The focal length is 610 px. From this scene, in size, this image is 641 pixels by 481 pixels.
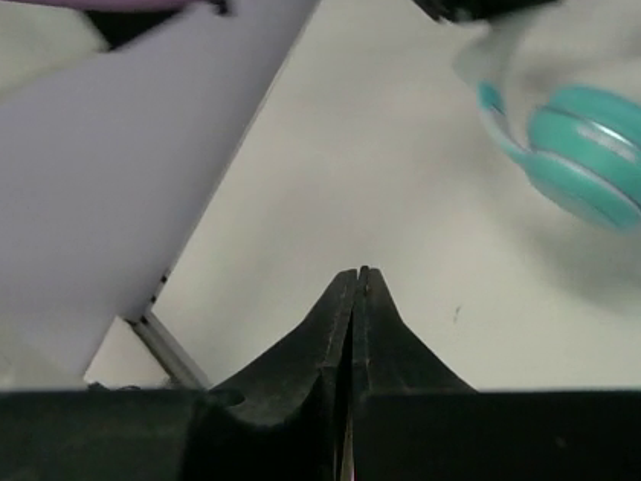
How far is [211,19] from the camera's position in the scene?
30.90 inches

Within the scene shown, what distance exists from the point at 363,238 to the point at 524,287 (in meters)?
0.175

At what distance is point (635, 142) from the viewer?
0.258 metres

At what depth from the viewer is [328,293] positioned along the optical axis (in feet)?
0.417

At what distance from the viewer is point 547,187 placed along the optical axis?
11.70 inches

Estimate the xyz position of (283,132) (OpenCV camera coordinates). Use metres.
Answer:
(-0.044, -0.131, 0.727)

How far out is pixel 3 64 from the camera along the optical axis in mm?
298

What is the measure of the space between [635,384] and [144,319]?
24.31 inches

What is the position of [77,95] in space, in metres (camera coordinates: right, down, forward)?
(-0.288, -0.173, 0.736)

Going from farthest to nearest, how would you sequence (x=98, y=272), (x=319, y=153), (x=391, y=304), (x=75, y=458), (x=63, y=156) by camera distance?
1. (x=98, y=272)
2. (x=63, y=156)
3. (x=319, y=153)
4. (x=391, y=304)
5. (x=75, y=458)

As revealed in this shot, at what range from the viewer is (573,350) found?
0.378m

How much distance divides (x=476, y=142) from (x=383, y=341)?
43.4 cm

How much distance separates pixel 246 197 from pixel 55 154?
23.4 centimetres

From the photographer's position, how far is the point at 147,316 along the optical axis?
0.795m

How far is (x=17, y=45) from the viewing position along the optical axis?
293 millimetres

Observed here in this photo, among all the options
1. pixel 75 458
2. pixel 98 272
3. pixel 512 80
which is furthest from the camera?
pixel 98 272

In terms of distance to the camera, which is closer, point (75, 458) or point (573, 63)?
point (75, 458)

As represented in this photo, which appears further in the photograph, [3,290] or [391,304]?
[3,290]

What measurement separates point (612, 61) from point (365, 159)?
0.250m

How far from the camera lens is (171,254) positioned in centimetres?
86.8

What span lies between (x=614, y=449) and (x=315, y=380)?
0.055 meters

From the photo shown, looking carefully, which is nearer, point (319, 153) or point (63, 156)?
point (319, 153)

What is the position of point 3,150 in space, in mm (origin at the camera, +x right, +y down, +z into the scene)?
(-359, -104, 717)
